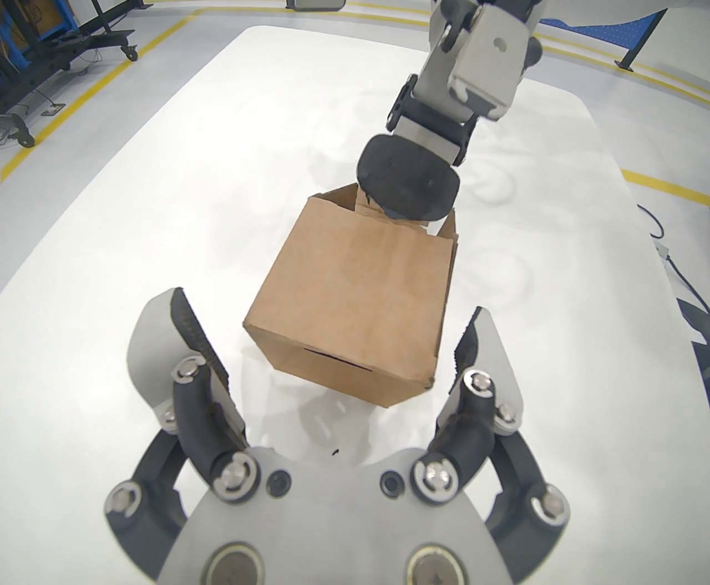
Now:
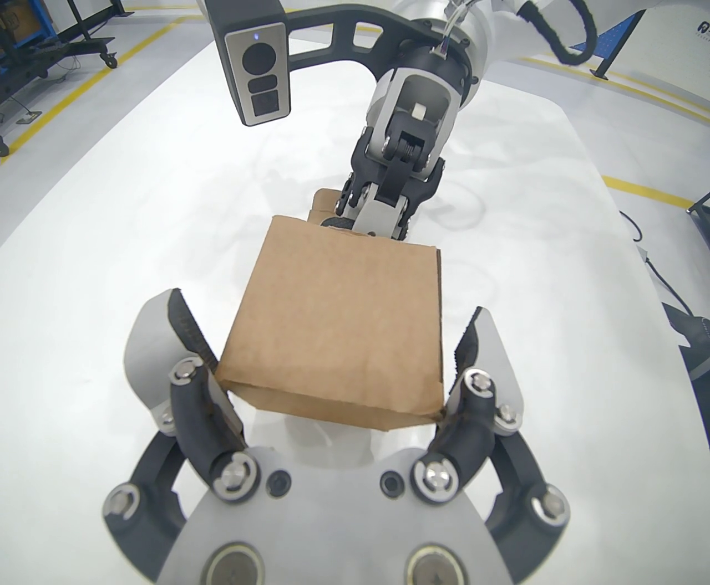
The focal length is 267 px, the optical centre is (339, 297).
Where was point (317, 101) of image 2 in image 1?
[343, 97]
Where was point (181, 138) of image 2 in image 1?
[217, 133]
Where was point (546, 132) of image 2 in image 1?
[568, 128]
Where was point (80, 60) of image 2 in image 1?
[102, 53]
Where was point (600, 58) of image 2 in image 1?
[625, 49]
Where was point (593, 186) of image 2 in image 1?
[613, 182]
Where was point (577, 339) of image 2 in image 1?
[592, 328]
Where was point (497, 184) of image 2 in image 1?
[519, 178]
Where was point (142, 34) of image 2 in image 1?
[161, 26]
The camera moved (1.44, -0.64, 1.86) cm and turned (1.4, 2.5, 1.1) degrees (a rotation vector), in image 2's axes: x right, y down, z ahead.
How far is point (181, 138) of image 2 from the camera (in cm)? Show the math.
Match in image 1: (217, 133)
Lens distortion: too large to triangulate
Depth: about 27.5 cm
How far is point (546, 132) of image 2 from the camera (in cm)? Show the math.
Match in image 1: (568, 128)
Lens distortion: too large to triangulate
Depth: about 36.0 cm
